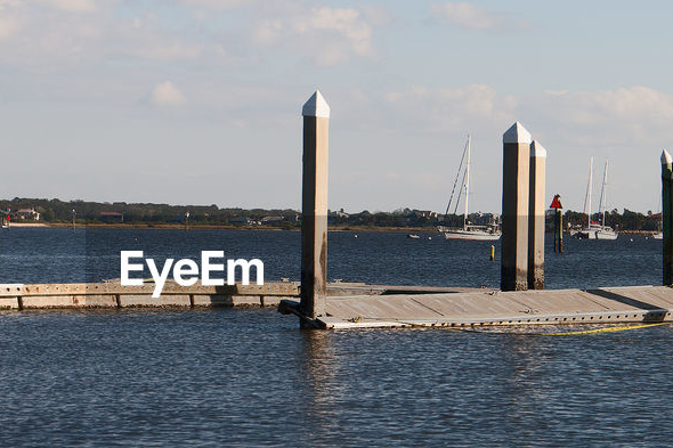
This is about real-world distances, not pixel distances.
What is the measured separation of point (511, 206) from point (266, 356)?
996 cm

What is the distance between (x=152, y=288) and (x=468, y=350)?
15.1 metres

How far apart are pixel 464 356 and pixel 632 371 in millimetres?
4066

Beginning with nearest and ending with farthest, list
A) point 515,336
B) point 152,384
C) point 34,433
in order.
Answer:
1. point 34,433
2. point 152,384
3. point 515,336

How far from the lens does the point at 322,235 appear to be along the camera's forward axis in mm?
35041

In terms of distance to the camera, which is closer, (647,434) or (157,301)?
(647,434)

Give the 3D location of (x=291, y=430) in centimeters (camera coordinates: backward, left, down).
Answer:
(-2065, 67, 306)

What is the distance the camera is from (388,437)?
66.3 feet

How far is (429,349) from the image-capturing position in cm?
3342

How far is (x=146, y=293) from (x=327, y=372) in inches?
692

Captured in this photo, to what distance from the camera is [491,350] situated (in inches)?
1327

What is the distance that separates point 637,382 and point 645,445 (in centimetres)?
809

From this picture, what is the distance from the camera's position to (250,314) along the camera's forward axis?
44411mm

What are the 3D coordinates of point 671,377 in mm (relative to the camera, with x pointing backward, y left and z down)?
(-28531, -6803, 3135)

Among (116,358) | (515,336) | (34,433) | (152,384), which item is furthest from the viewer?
(515,336)

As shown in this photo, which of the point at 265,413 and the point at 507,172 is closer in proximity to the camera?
the point at 265,413

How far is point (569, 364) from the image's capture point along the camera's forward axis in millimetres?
30949

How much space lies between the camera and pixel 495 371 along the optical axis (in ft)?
96.4

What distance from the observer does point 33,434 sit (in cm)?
1985

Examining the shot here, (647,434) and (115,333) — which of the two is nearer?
(647,434)

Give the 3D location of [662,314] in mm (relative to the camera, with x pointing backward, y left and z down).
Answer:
(-41573, -9629, 2674)

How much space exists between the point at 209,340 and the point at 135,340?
1.96 meters

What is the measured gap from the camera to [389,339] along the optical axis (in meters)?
35.6
